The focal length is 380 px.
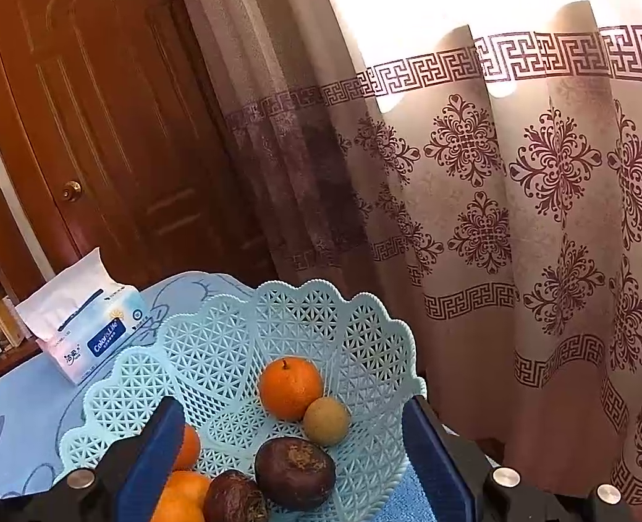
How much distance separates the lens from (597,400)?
413 mm

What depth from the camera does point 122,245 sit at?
121.2 cm

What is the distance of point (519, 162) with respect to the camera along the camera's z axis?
0.354 m

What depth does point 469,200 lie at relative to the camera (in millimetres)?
586

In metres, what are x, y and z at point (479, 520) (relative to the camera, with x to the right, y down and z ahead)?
(0.035, 0.052, 0.060)

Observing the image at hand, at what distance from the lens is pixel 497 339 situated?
2.216 feet

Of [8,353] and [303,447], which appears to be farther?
[8,353]

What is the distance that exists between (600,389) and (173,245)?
4.212 ft

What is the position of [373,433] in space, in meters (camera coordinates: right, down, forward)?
(0.029, 0.089, 0.182)

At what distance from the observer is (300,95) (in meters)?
0.835

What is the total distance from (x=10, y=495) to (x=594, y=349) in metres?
0.723

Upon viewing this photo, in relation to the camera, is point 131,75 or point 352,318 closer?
point 352,318

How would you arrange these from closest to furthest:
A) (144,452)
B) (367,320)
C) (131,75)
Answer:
(144,452), (367,320), (131,75)

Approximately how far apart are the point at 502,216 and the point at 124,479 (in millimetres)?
628

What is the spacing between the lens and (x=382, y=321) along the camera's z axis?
210 millimetres

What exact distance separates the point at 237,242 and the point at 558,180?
1143 mm

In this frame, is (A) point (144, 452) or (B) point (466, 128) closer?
(A) point (144, 452)

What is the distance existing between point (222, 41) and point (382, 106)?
0.517 meters

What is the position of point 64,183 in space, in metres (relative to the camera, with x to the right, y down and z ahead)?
(-0.875, -0.295, 1.083)

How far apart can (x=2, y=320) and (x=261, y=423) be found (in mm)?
1241

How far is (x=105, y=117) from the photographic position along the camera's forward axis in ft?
3.534

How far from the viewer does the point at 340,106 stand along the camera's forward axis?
32.21 inches

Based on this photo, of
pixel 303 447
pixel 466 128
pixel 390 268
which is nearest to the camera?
pixel 303 447
